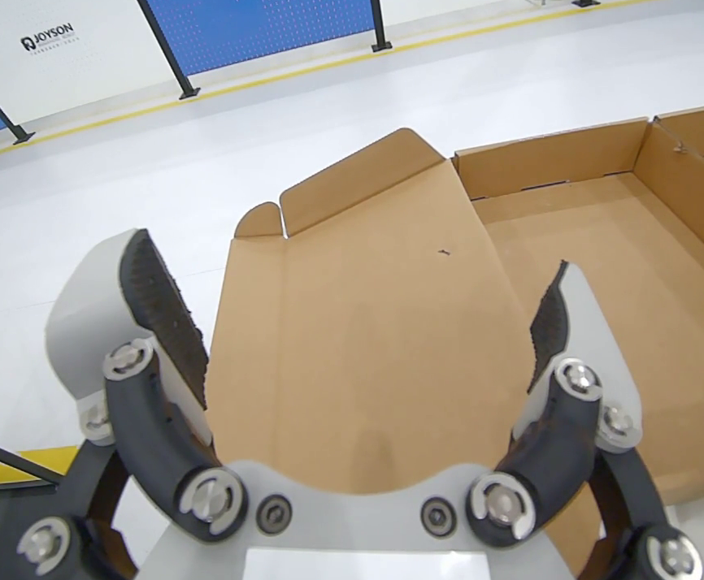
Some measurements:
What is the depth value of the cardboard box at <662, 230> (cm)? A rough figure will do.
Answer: 36 cm
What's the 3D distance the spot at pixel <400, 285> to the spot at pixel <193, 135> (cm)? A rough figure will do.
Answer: 230 cm
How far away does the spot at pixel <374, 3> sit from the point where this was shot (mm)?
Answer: 2331 mm
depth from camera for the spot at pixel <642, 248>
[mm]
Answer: 355 mm
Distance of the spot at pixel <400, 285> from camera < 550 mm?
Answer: Yes
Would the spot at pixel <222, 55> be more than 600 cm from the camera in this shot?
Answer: No
